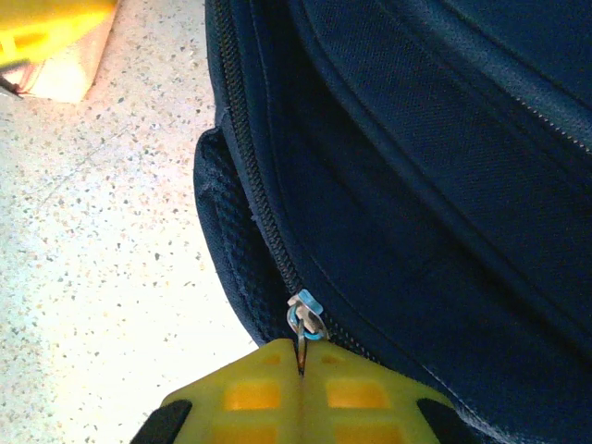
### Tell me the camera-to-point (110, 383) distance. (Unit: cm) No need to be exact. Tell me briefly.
About 21 cm.

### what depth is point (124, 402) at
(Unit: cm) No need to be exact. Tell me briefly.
Close to 21 cm.

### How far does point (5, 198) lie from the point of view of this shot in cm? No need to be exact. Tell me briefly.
About 24 cm from the camera.

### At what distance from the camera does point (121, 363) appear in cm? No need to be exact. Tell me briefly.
Approximately 21 cm.

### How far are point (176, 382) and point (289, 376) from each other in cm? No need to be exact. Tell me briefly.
Straight line: 16 cm.

